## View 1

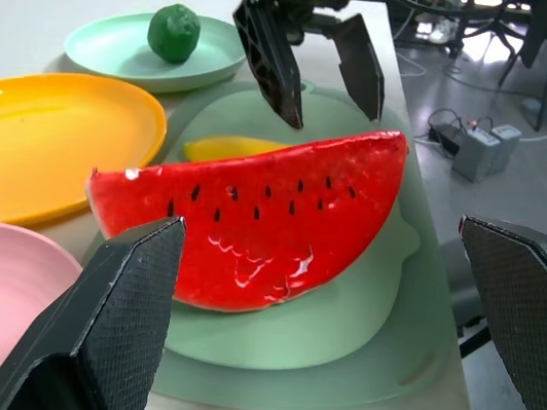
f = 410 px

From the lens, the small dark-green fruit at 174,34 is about 407 mm away.
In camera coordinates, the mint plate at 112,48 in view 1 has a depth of 450 mm.
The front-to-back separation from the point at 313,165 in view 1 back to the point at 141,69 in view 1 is 224 mm.
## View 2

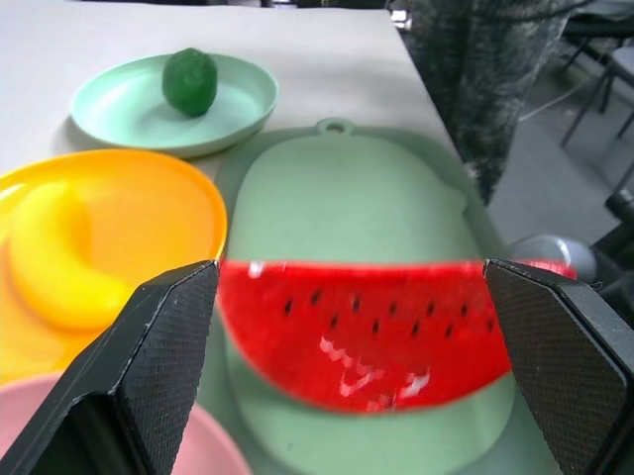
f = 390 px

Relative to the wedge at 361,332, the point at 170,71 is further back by 178 mm.
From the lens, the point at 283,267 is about 163 mm away.
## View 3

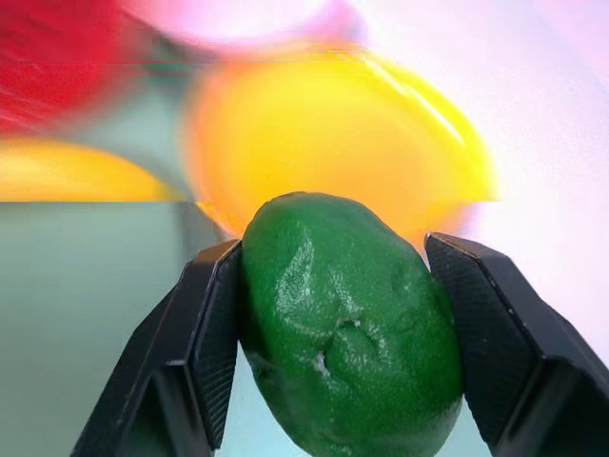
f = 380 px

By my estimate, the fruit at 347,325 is 70 mm from the camera.
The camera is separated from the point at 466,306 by 75 mm.
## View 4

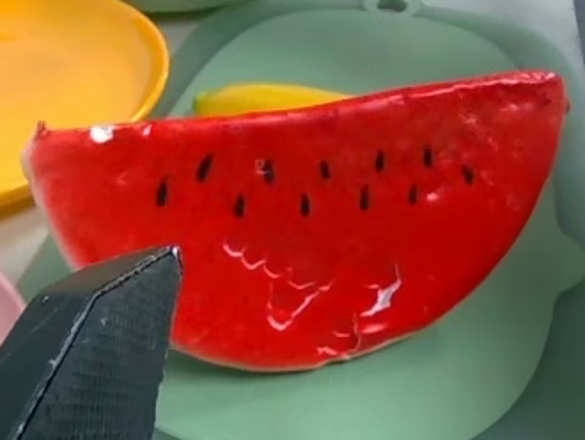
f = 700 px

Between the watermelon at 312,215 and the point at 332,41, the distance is 202 mm.
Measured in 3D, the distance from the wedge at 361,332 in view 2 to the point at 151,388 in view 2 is 120 mm.
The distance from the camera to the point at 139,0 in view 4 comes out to 380 mm.
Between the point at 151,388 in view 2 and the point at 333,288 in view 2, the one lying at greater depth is the point at 333,288 in view 2.
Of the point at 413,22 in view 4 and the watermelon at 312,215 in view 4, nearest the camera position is the watermelon at 312,215 in view 4.
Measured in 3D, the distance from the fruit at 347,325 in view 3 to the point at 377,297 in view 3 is 8 mm.
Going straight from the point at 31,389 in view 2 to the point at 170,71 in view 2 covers 282 mm.
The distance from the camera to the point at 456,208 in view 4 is 205 mm.
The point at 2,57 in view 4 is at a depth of 358 mm.
